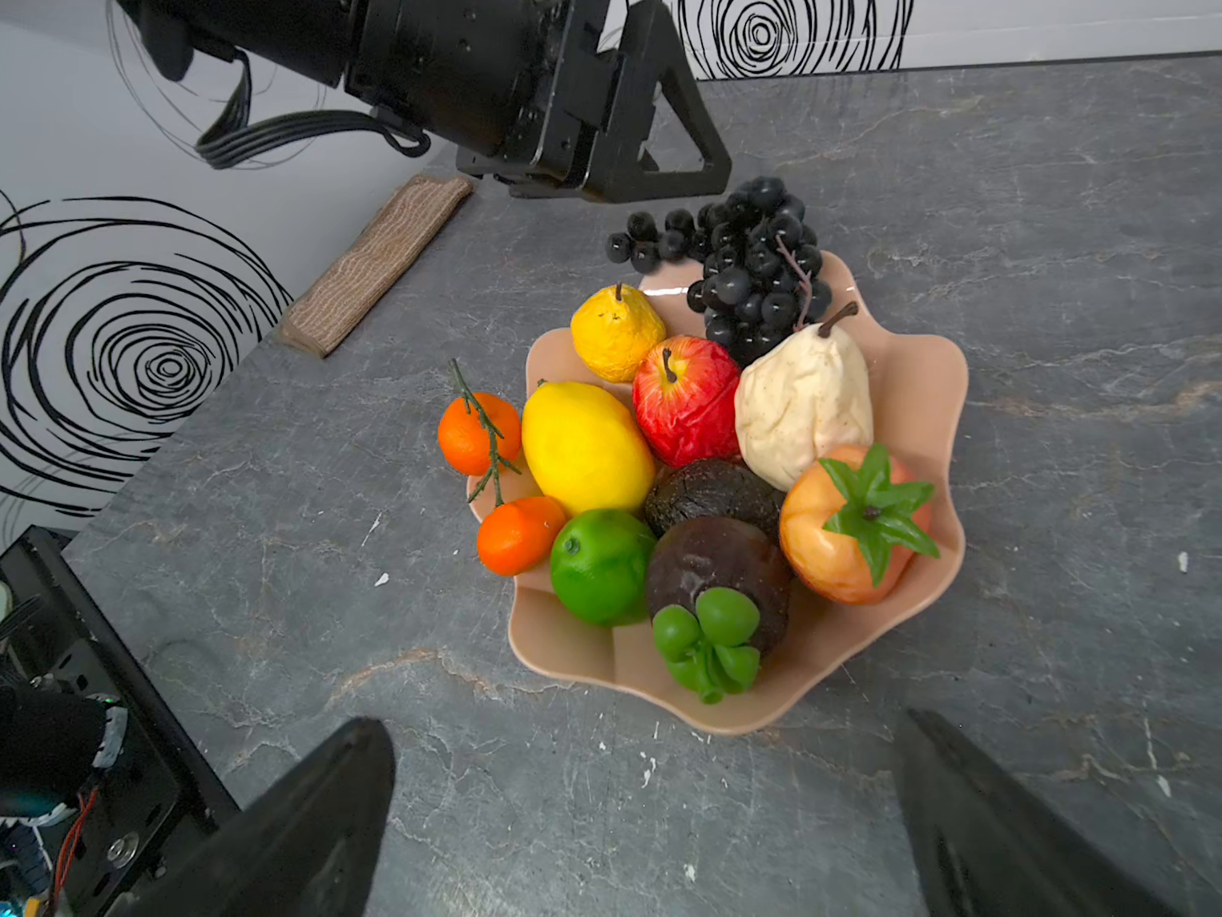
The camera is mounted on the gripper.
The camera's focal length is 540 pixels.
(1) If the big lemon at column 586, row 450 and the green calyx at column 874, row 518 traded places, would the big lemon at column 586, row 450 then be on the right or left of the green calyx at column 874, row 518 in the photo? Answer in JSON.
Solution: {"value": "right"}
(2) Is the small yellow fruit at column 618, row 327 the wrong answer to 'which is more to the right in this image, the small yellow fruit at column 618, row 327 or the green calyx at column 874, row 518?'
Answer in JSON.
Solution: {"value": "yes"}
